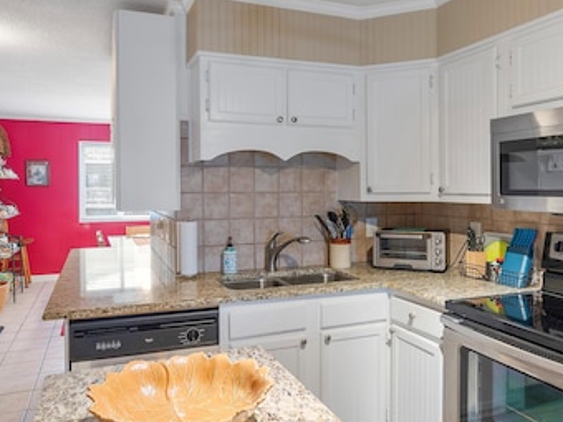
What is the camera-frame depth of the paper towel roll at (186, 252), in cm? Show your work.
Opposite edges: (187, 220), (188, 277)
Real size across the view ≈ 29.8 cm
Size in the image = sqrt((188 - 187)^2 + (277 - 220)^2) = 57 px
Focal length ≈ 500 px
Depth = focal length * real size / size in the image = 500 * 29.8 / 57 = 261.4 cm
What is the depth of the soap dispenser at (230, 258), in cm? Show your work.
Opposite edges: (229, 236), (229, 275)
Real size across the view ≈ 21.6 cm
Size in the image = 275 - 236 = 39 px
Depth = focal length * real size / size in the image = 500 * 21.6 / 39 = 276.9 cm
